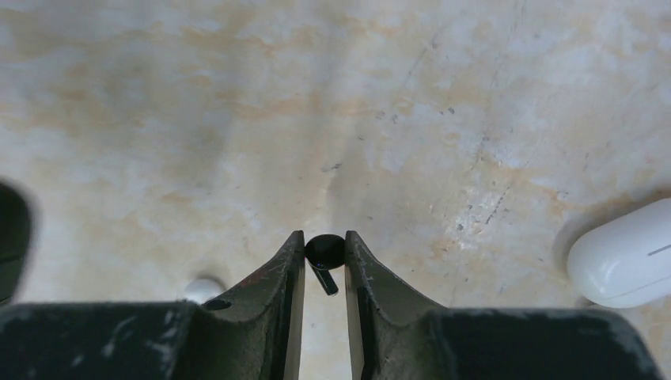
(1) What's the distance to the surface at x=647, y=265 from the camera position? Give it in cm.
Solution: Depth: 14.9 cm.
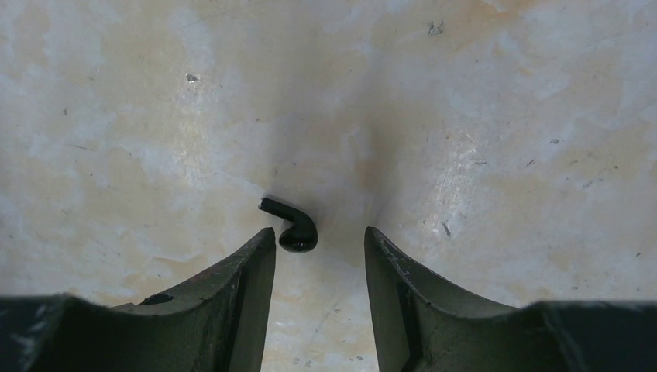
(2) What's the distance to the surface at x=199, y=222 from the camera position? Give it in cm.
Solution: Depth: 16.2 cm.
